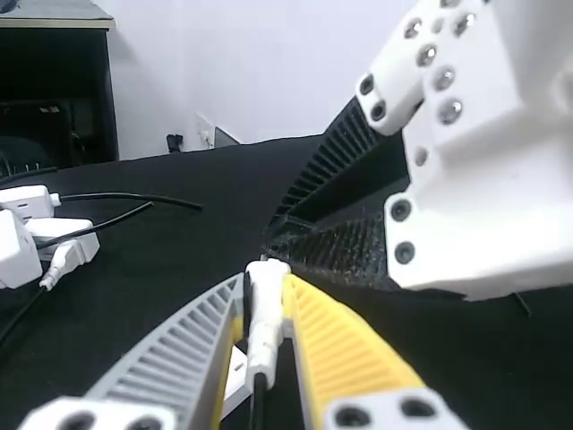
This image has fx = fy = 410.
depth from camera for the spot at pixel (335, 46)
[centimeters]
82.0 centimeters
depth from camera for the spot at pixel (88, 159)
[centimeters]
155.6 centimeters
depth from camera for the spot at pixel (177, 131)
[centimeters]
158.1 centimeters
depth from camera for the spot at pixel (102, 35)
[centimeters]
131.4 centimeters
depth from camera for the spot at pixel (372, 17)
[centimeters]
73.0 centimeters
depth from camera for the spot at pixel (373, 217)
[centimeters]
11.4 centimeters
